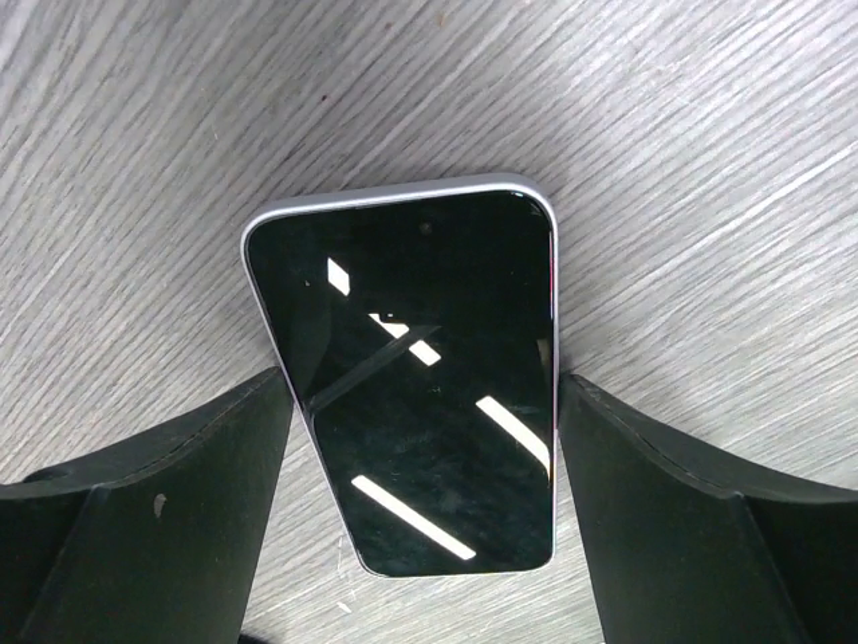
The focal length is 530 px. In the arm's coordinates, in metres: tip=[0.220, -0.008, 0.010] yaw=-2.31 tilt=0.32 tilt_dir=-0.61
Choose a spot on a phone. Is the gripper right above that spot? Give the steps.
Phone: at (406, 298)
Going straight down, the gripper lands at: (421, 384)
Error right in the picture ≈ -0.003 m
Error up in the picture ≈ 0.033 m
Picture right, in the arm's axes = (cos(yaw), sin(yaw)) = (cos(-2.31), sin(-2.31)) = (-0.674, -0.739)
Picture up, in the arm's axes = (-sin(yaw), cos(yaw)) = (0.739, -0.674)
Move = error right × picture right + error up × picture up = -0.003 × (-0.674, -0.739) + 0.033 × (0.739, -0.674) = (0.026, -0.020) m
Target = tip + move = (0.220, -0.008) + (0.026, -0.020) = (0.246, -0.028) m
Length of the move = √(0.026² + (-0.020)²) = 0.033 m
Lined up (within 0.02 m)? 0.033 ≥ 0.02, so no
